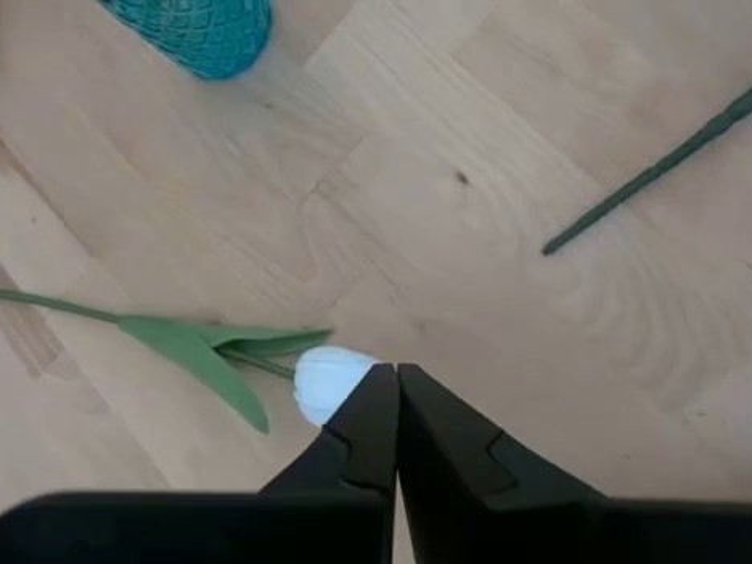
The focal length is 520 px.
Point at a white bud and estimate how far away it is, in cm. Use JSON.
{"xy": [335, 368], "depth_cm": 21.3}
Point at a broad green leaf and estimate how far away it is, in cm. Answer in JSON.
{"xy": [171, 336], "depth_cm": 24.7}
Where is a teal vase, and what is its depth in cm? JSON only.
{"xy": [209, 32], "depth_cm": 21.4}
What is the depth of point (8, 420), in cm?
28.2
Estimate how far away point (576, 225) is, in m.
0.208
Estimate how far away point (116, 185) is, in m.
0.267
